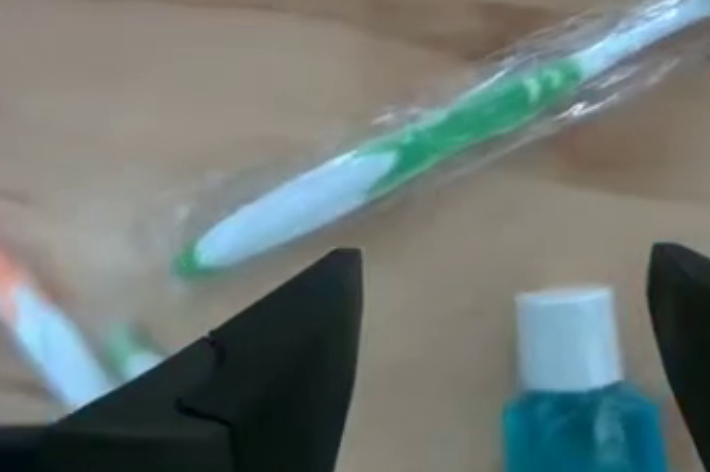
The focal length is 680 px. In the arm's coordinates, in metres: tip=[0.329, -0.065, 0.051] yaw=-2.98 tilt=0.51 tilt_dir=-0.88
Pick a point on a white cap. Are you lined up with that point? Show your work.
White cap: at (569, 343)
Where the gripper would land: (563, 260)
Error right in the image ≈ 0.003 m
Error up in the image ≈ -0.017 m
Image right, in the arm's axes = (cos(yaw), sin(yaw)) = (cos(-2.98), sin(-2.98)) = (-0.987, -0.161)
Image up, in the arm's axes = (-sin(yaw), cos(yaw)) = (0.161, -0.987)
Move = error right × image right + error up × image up = 0.003 × (-0.987, -0.161) + (-0.017) × (0.161, -0.987) = (-0.006, 0.016) m
Target = tip + move = (0.329, -0.065) + (-0.006, 0.016) = (0.323, -0.049) m
Distance to move = √((-0.006)² + 0.016²) = 0.017 m
Lined up (within 0.02 m)? 0.017 < 0.02, so yes
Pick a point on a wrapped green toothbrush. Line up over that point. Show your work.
Wrapped green toothbrush: at (510, 111)
Where the gripper would land: (563, 260)
Error right in the image ≈ -0.012 m
Error up in the image ≈ 0.037 m
Image right, in the arm's axes = (cos(yaw), sin(yaw)) = (cos(-2.98), sin(-2.98)) = (-0.987, -0.161)
Image up, in the arm's axes = (-sin(yaw), cos(yaw)) = (0.161, -0.987)
Move = error right × image right + error up × image up = -0.012 × (-0.987, -0.161) + 0.037 × (0.161, -0.987) = (0.018, -0.035) m
Target = tip + move = (0.329, -0.065) + (0.018, -0.035) = (0.347, -0.100) m
Distance to move = √(0.018² + (-0.035)²) = 0.039 m
Lined up before moving (within 0.02 m)? 0.039 ≥ 0.02, so no
